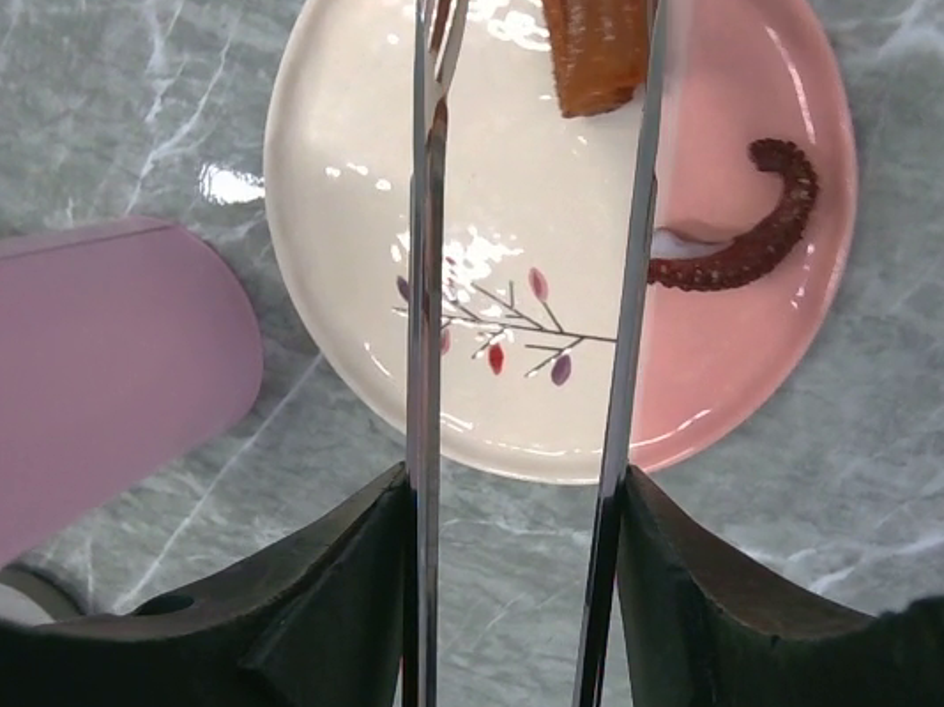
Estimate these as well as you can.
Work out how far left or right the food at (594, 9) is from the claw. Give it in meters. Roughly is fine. right: 0.02
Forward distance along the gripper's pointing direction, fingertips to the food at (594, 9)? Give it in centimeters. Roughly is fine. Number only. 14
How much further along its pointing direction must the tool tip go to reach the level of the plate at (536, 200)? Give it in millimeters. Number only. 128
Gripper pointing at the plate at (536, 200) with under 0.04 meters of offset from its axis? yes
